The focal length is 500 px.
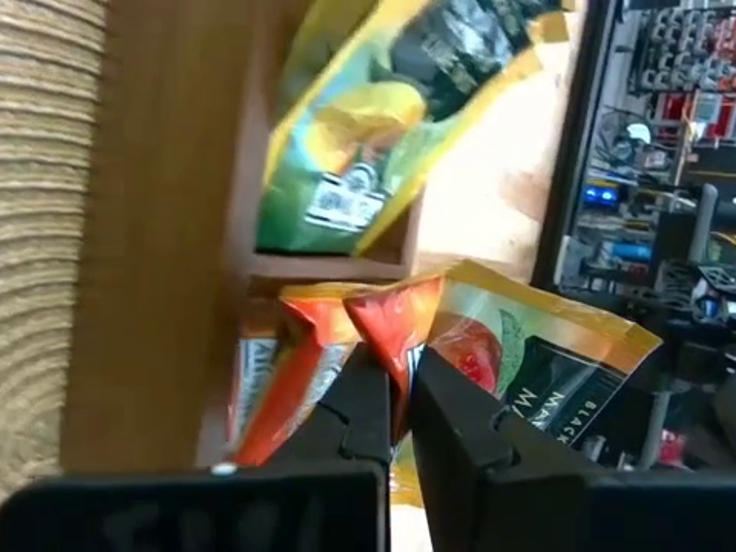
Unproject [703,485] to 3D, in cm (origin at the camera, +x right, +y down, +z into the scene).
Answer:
(2.4, 1.5, 3.6)

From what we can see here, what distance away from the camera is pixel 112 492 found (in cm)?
3.4

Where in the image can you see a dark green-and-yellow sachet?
[546,376]

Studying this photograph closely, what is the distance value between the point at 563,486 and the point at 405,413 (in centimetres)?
5.2

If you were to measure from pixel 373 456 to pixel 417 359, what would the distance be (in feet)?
0.125

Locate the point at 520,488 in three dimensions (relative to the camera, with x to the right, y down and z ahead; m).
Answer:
(0.016, 0.023, 0.053)

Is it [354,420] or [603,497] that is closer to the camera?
[603,497]

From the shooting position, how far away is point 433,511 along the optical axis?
8.4 centimetres

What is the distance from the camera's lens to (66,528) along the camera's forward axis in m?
0.035

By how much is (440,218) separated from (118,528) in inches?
12.04

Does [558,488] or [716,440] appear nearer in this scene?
[558,488]

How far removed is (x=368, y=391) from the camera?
0.264 ft

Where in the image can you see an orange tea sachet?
(393, 328)

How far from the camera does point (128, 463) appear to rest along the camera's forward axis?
11.9 centimetres

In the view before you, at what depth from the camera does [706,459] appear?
323mm

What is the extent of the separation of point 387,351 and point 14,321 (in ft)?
0.298

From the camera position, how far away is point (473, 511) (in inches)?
2.57

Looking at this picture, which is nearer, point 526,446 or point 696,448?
point 526,446

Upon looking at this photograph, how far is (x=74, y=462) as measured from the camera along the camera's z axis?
0.414 ft
